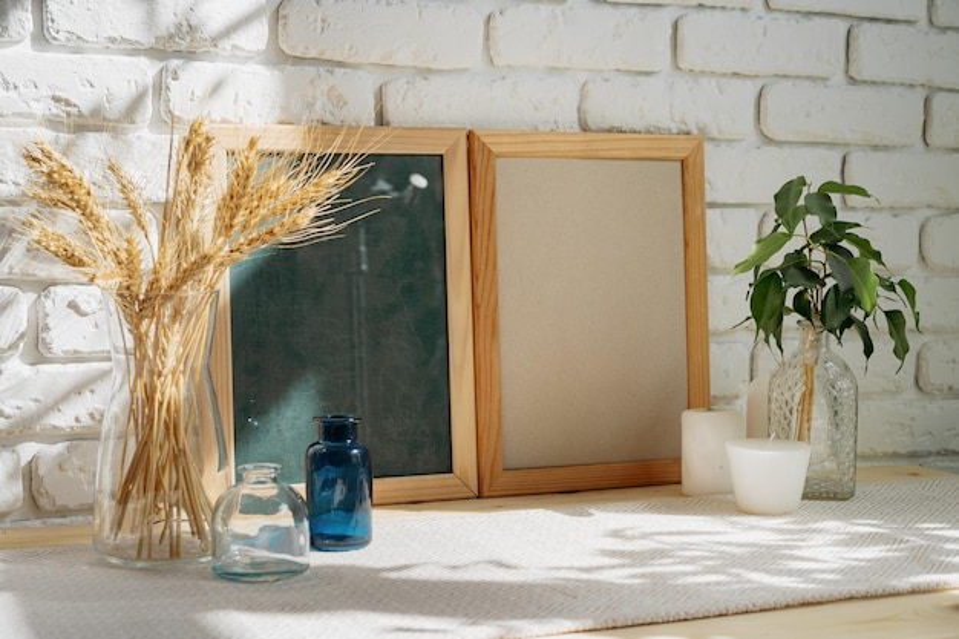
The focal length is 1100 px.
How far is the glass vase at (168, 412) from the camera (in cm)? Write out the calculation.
Opposite edges: (161, 296), (159, 564)
Actual size ≈ 26.0 cm
Size in the image = sqrt((161 - 159)^2 + (564 - 296)^2) = 268 px
Distance from the camera = focal length * actual size / size in the image = 1100 * 26.0 / 268 = 106.7 cm
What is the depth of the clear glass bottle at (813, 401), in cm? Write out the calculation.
Opposite edges: (810, 324), (810, 499)
Actual size ≈ 21.3 cm
Size in the image = 499 - 324 = 175 px
Distance from the camera = focal length * actual size / size in the image = 1100 * 21.3 / 175 = 133.9 cm
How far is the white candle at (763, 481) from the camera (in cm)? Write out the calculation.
Opposite edges: (725, 451), (810, 451)
Actual size ≈ 9.7 cm
Size in the image = 810 - 725 = 85 px
Distance from the camera = focal length * actual size / size in the image = 1100 * 9.7 / 85 = 125.5 cm
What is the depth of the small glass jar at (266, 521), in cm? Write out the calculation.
Opposite edges: (260, 462), (260, 582)
Actual size ≈ 11.1 cm
Size in the image = 582 - 462 = 120 px
Distance from the camera = focal length * actual size / size in the image = 1100 * 11.1 / 120 = 101.8 cm
